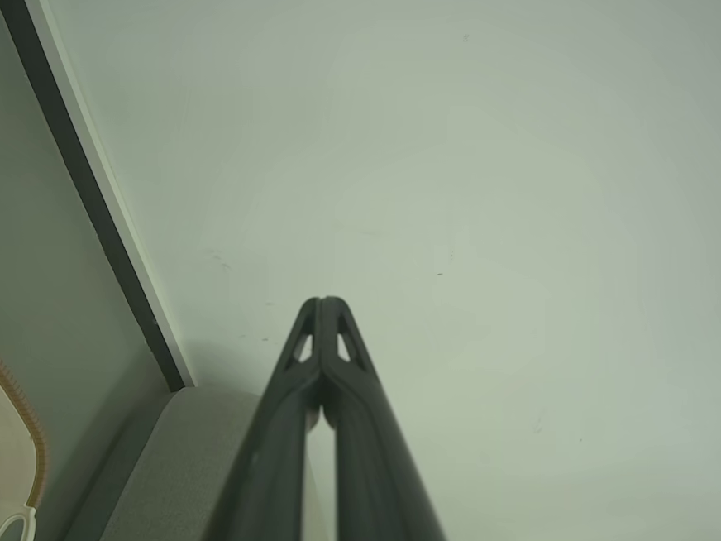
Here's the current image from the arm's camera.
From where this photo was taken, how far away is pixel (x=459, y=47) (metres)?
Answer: Approx. 0.47 m.
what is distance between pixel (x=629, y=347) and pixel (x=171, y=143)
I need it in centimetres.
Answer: Approx. 76 cm.
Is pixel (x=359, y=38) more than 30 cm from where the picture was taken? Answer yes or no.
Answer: Yes.
